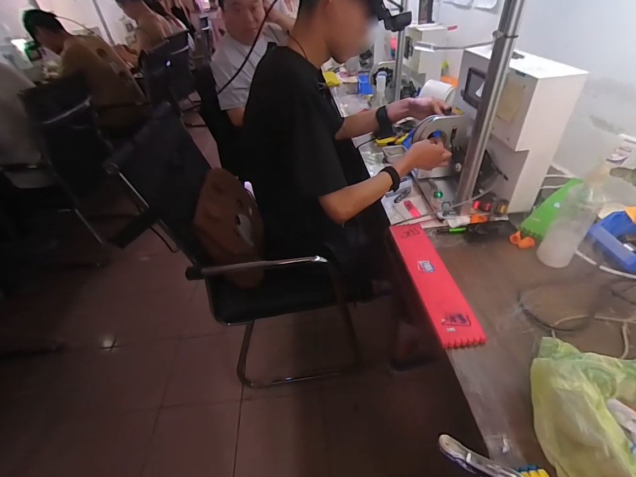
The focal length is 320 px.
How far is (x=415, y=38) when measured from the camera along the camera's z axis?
4.304 ft

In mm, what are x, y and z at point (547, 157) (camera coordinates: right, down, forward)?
(521, -185, 720)

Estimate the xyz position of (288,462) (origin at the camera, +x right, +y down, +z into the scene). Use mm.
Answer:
(-101, 768, 1085)

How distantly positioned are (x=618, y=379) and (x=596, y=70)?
34.45 inches

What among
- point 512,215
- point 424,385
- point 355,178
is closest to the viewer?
point 512,215

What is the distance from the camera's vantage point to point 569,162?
94.1 centimetres

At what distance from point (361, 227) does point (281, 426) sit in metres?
0.795

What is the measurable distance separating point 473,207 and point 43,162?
1.514m

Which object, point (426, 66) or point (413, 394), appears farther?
point (426, 66)

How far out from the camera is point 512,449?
43.9cm

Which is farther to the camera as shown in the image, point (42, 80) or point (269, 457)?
point (42, 80)

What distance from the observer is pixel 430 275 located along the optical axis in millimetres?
680

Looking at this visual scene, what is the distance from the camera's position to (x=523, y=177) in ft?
2.446

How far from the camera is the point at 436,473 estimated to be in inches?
38.22

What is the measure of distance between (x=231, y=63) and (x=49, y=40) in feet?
4.407

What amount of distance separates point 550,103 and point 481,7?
39.05 inches

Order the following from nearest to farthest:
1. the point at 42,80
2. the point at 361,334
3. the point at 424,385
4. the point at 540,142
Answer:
the point at 540,142
the point at 424,385
the point at 361,334
the point at 42,80

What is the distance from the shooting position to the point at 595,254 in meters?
0.695

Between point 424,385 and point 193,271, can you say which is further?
point 424,385

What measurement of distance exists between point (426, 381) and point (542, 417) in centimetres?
67.8

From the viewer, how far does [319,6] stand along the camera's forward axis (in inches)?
28.74

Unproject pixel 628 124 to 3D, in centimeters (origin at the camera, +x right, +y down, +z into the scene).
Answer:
(75.4, -27.6, 77.1)

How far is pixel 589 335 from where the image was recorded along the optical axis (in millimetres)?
550
